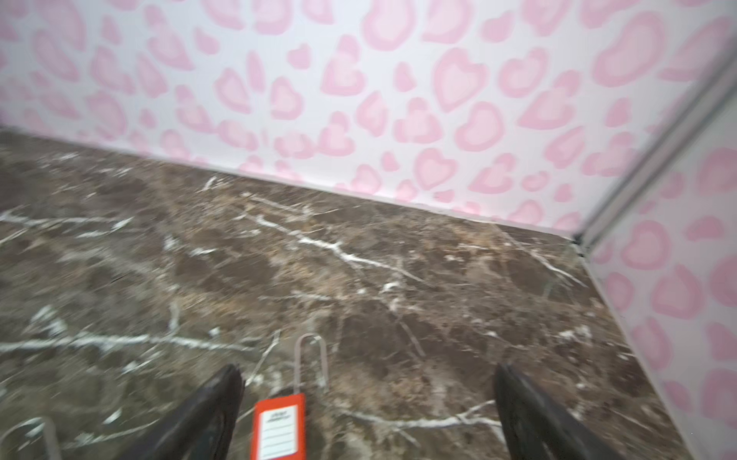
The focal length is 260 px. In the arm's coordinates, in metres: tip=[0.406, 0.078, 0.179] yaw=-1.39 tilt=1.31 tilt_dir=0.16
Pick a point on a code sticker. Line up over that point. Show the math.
Code sticker: at (277, 435)
Where the gripper would land: below the picture
Error right in the picture ≈ -0.056 m
Error up in the picture ≈ 0.015 m
Picture right, in the arm's axes = (cos(yaw), sin(yaw)) = (cos(-1.39), sin(-1.39)) = (0.180, -0.984)
Picture up, in the arm's axes = (-sin(yaw), cos(yaw)) = (0.984, 0.180)
Move = error right × picture right + error up × picture up = -0.056 × (0.180, -0.984) + 0.015 × (0.984, 0.180) = (0.005, 0.058) m
Goal = tip + move = (0.406, 0.078) + (0.005, 0.058) = (0.411, 0.136) m
Length of the move = √(0.005² + 0.058²) = 0.058 m
Lined up already (within 0.02 m)? 0.058 ≥ 0.02, so no
